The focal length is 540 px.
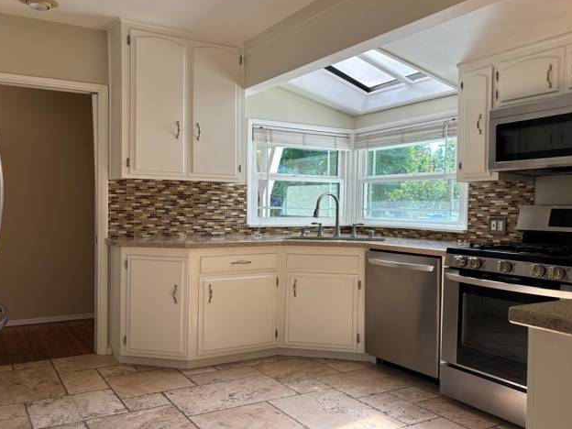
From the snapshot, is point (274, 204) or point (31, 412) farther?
point (274, 204)

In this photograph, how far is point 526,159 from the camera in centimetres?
274

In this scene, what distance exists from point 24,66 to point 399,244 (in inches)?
106

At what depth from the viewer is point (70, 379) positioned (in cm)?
329

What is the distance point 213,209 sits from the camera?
13.9ft

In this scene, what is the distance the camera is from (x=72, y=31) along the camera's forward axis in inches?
148

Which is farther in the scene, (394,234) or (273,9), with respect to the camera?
(394,234)

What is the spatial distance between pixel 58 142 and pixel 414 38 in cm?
329

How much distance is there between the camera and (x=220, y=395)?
302cm

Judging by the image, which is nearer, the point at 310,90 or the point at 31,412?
the point at 31,412

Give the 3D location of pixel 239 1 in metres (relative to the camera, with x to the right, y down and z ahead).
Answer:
(-0.28, -1.28, 3.27)

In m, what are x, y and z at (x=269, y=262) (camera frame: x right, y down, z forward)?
(-0.11, 0.33, 3.73)

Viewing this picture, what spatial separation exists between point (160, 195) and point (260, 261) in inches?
37.6

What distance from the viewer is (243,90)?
4.08 m

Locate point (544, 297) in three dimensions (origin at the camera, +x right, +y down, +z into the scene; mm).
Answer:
(1179, 378, 2398)

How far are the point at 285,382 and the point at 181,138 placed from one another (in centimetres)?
181

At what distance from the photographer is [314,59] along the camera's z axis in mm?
3299

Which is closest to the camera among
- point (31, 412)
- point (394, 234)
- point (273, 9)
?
point (31, 412)

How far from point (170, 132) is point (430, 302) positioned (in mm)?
2085

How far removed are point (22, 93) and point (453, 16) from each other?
3.76m

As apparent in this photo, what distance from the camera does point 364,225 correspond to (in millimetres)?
4667

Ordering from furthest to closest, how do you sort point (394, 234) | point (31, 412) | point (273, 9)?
point (394, 234) → point (273, 9) → point (31, 412)

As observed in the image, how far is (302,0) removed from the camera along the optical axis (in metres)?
3.23
